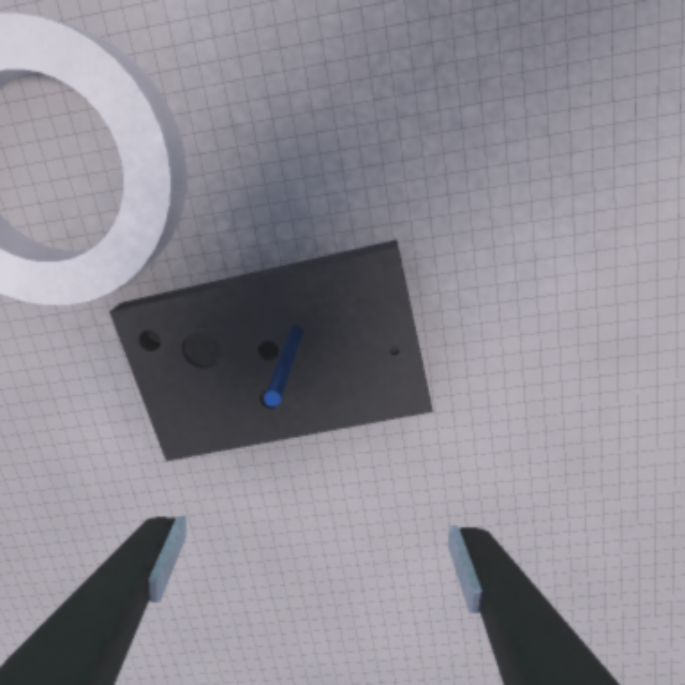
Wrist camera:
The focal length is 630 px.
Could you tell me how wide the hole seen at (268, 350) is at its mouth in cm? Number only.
1.0
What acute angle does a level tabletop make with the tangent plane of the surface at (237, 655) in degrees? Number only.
0
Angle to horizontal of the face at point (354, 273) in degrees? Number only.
0
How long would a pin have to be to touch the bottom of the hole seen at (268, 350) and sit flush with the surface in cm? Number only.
0.8
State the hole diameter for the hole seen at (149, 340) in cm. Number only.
1.0
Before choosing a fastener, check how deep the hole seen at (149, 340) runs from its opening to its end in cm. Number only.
1.2
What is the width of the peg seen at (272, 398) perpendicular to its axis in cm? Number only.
0.6
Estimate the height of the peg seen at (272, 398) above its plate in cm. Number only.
7.0
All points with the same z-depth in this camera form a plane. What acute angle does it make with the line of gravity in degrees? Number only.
69
